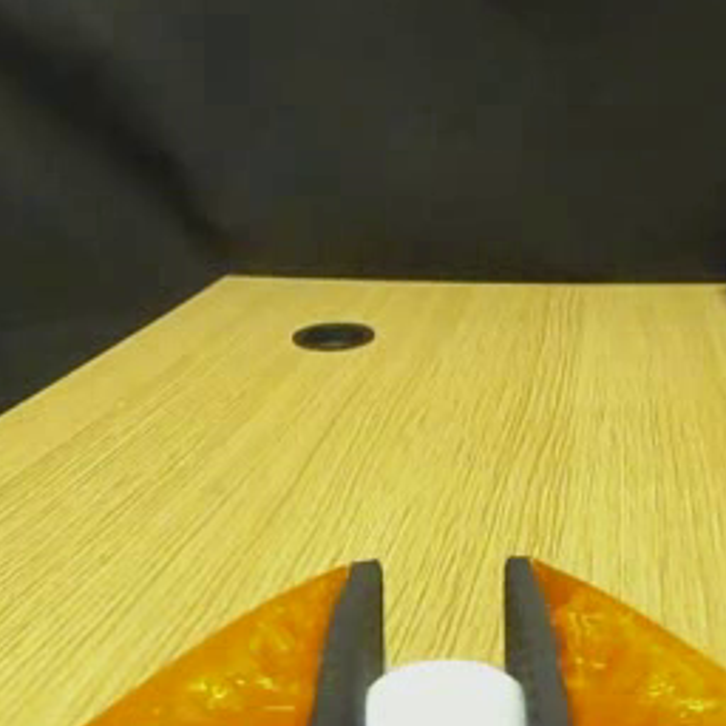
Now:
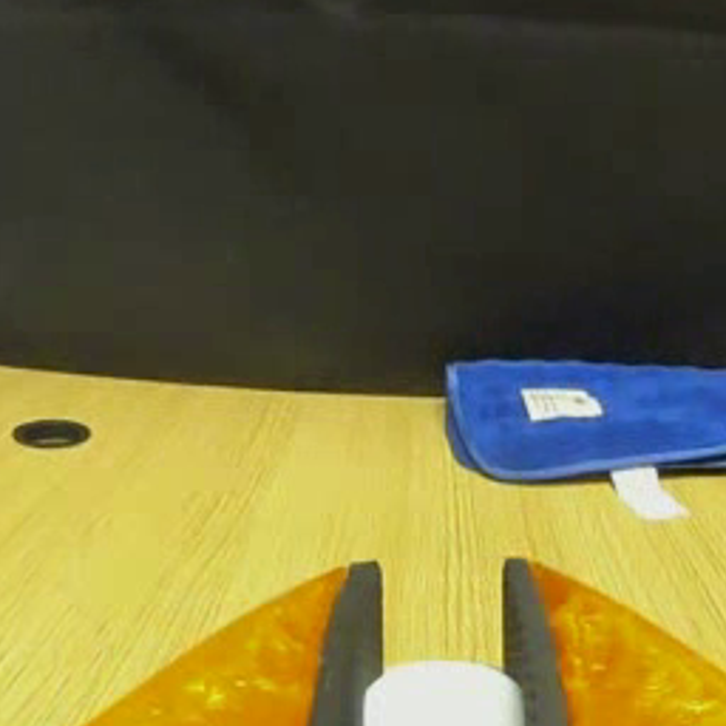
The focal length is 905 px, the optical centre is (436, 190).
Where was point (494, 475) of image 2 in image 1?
out of view
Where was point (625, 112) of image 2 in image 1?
out of view
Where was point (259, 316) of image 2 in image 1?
[544, 208]
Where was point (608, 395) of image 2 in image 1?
out of view
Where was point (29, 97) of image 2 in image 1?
out of view
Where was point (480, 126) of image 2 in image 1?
out of view
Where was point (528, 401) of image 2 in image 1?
out of view
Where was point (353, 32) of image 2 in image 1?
out of view
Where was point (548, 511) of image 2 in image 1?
out of view
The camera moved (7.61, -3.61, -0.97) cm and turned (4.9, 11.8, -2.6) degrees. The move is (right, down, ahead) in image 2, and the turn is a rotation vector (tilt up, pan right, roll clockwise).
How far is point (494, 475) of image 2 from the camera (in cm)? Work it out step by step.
Match in image 1: out of view, so can't triangulate
Depth by eye ≈ 56.4 cm
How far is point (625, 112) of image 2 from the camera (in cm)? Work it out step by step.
Match in image 1: out of view, so can't triangulate
Depth by eye ≈ 64.3 cm
